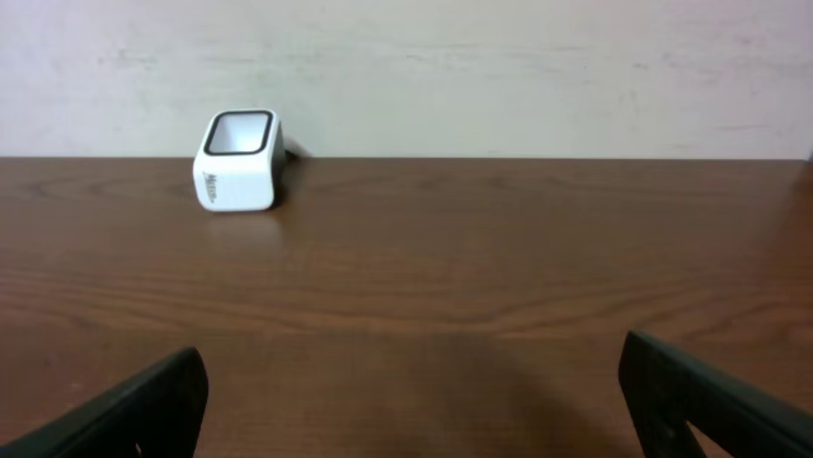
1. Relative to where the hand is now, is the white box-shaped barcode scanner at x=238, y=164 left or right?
Left.
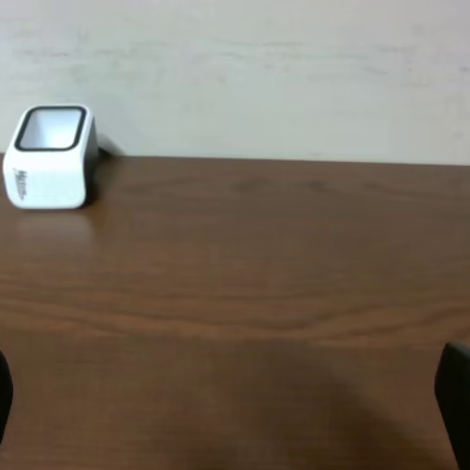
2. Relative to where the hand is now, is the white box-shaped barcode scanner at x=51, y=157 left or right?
Left.
